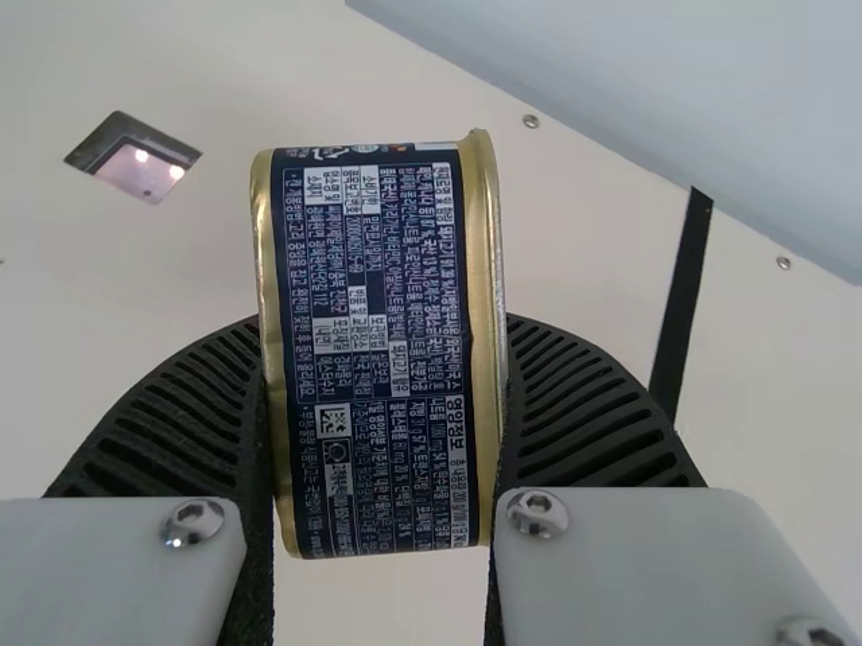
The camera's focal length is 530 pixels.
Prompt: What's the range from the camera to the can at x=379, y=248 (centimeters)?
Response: 9.6 centimeters.

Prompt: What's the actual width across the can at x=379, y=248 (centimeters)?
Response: 4.4 centimeters.

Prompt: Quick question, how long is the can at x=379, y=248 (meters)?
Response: 0.077 meters.

